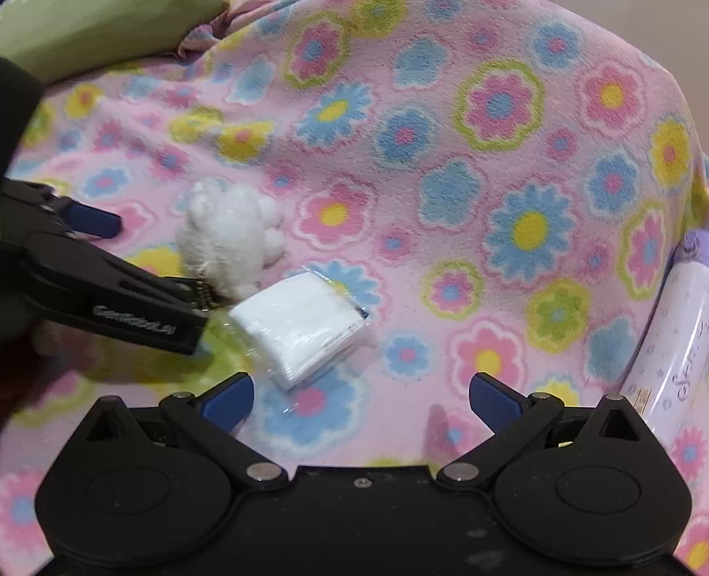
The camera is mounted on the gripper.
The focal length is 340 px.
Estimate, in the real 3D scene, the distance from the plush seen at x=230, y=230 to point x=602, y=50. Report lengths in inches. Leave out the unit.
12

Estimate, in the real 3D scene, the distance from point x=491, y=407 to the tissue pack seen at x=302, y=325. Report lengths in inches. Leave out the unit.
4

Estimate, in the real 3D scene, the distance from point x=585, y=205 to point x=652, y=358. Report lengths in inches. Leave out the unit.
5

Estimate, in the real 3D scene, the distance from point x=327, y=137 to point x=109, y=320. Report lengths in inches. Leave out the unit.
9

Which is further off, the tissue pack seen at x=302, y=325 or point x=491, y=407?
tissue pack seen at x=302, y=325

